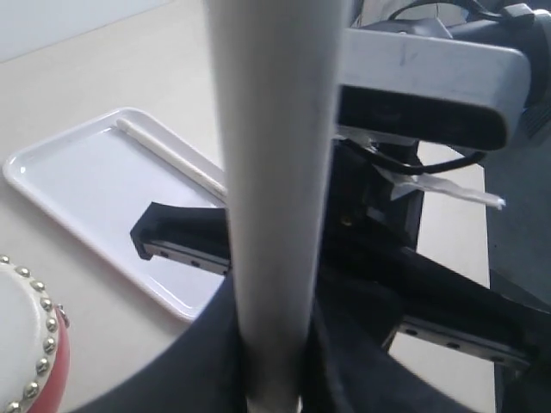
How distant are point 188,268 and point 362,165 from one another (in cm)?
29.3

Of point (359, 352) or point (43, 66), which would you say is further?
point (43, 66)

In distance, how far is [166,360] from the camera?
0.07 m

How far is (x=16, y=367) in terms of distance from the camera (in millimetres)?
223

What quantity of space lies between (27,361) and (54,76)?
0.44 meters

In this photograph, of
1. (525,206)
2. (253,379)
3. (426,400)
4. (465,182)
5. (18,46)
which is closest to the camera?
(426,400)

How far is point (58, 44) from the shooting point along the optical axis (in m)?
0.61

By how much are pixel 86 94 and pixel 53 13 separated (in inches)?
4.82

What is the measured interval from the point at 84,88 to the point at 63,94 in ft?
0.10

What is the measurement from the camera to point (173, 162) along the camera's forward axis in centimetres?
52.7

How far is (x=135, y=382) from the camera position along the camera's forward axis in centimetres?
6.5

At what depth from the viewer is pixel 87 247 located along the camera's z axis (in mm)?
406

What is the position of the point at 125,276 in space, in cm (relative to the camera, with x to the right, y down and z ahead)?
(-14.0, 8.4, 40.0)

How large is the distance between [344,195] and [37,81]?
0.51m

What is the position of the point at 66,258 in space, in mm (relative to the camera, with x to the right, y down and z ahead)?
(-190, 66, 391)

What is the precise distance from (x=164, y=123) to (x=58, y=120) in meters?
0.13

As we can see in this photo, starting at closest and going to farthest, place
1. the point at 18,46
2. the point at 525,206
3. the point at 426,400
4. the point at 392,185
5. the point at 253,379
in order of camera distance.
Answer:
the point at 426,400, the point at 253,379, the point at 392,185, the point at 18,46, the point at 525,206

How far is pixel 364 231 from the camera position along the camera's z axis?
0.18 meters

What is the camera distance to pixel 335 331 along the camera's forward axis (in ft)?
0.27

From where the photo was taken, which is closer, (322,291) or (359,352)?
(359,352)

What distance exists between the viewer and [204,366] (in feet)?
0.23

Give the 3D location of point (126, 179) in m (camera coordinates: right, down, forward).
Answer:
(-0.168, -0.008, 0.481)

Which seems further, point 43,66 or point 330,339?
point 43,66
